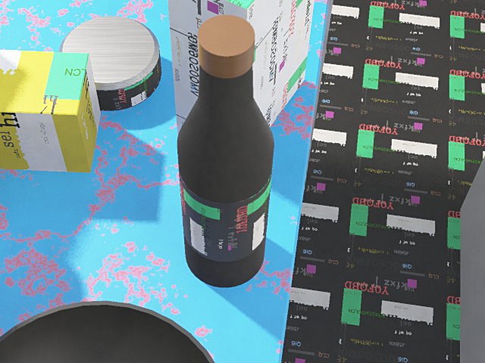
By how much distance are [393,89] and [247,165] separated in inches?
59.12

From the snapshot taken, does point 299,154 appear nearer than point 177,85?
No

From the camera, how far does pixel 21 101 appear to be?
1.956 feet

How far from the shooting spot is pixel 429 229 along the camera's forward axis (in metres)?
1.709

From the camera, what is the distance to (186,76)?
0.607m

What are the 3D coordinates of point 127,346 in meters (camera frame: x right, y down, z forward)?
(-0.078, 0.112, 0.550)

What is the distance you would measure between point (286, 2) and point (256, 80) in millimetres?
60

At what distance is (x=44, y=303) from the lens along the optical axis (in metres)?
0.588

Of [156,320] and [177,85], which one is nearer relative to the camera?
[156,320]

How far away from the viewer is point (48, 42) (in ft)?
2.403

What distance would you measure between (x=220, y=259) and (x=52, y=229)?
14.5 cm

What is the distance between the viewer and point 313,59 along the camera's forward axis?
2.388 feet

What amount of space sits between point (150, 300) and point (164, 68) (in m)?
0.226

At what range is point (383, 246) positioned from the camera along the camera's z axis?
5.520 ft

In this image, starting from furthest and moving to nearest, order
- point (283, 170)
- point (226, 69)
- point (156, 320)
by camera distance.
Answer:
point (283, 170) → point (156, 320) → point (226, 69)

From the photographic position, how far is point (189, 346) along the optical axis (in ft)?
1.738

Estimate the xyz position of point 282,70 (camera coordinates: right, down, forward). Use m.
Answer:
(0.031, -0.088, 0.642)
